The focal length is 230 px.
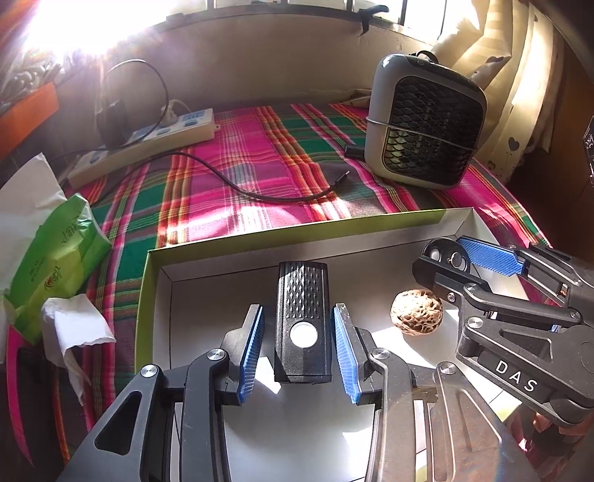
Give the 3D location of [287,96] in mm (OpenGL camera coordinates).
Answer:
(-18, 321, -391)

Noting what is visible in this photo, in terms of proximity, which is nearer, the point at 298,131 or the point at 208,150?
the point at 208,150

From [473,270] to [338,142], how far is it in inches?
8.43

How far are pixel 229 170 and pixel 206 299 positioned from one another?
13.9 cm

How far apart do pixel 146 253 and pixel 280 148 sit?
0.602 feet

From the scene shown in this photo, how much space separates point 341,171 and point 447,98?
129mm

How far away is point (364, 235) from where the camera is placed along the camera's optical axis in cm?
14.1

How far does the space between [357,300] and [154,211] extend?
0.609 feet

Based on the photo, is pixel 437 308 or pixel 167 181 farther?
pixel 167 181

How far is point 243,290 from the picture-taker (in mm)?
137

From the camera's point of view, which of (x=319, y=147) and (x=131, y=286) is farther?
(x=319, y=147)

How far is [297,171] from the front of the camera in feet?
0.70

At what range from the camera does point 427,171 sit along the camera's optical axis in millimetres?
184

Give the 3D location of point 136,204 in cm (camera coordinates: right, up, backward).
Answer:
(-16.1, 4.8, -18.7)

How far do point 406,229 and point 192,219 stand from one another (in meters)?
0.16

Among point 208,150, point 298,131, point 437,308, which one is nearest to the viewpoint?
point 437,308

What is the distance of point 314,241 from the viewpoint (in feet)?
0.45

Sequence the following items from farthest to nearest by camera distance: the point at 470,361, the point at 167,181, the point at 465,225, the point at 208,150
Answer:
the point at 208,150
the point at 167,181
the point at 465,225
the point at 470,361

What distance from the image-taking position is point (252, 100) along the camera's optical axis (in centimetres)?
37.5

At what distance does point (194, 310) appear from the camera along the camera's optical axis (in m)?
0.13

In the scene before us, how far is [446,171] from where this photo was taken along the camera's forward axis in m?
0.18

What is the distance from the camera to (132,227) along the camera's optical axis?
169mm

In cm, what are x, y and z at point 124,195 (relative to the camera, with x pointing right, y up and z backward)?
(-19.2, 6.3, -19.8)
